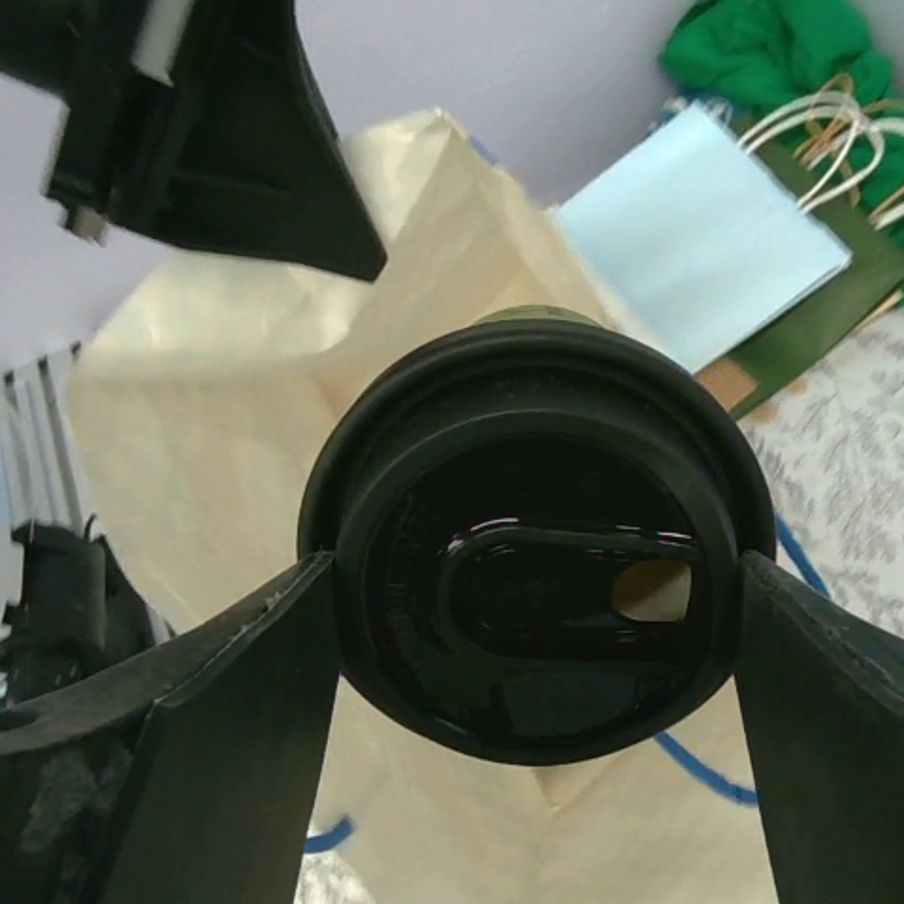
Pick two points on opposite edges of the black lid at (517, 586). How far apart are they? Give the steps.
Actual span ≈ 8.2 cm
Endpoints: (469, 756), (591, 325)
Span in the image = √((591 - 469)² + (756 - 325)²) = 448 px
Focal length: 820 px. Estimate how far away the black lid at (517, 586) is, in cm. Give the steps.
Distance = focal length · actual span / span in the image = 820 · 8.2 / 448 = 15.0 cm
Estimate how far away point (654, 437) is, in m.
0.13
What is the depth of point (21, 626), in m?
0.43
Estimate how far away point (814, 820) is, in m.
0.10
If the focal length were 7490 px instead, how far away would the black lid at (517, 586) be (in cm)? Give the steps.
Distance = focal length · actual span / span in the image = 7490 · 8.2 / 448 = 137.1 cm
